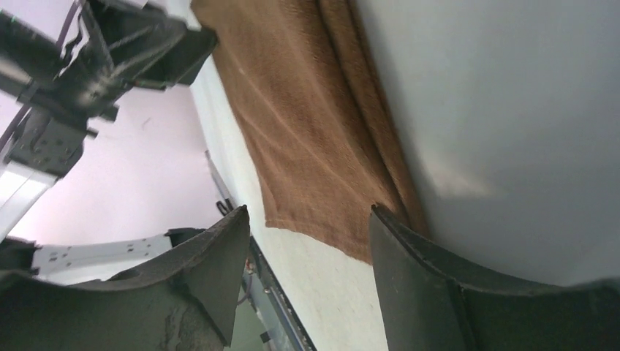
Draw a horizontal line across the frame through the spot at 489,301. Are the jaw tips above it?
Yes.
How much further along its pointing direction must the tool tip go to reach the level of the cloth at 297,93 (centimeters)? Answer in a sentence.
The fingertips would draw level with the cloth at 297,93 after a forward move of 7.2 centimeters.
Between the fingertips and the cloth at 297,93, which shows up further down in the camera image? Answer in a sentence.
In the camera image, the fingertips appear further down.
